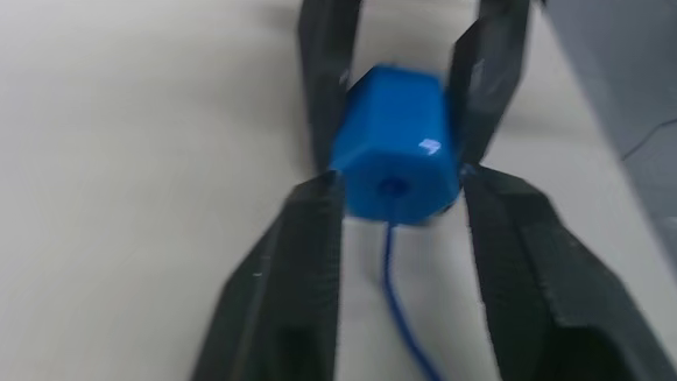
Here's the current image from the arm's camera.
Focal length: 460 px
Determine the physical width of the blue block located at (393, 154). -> 2.8cm
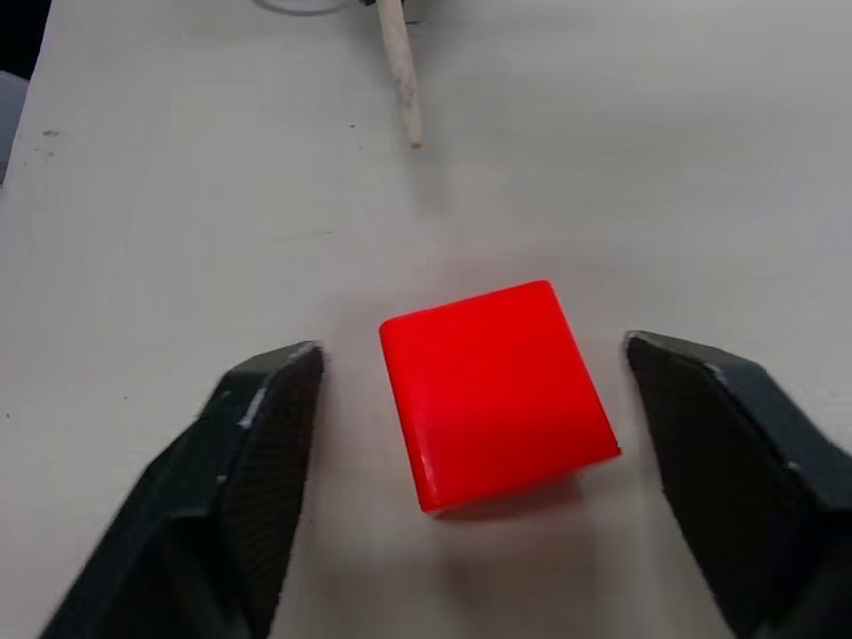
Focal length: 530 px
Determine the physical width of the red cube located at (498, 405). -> 3.1cm
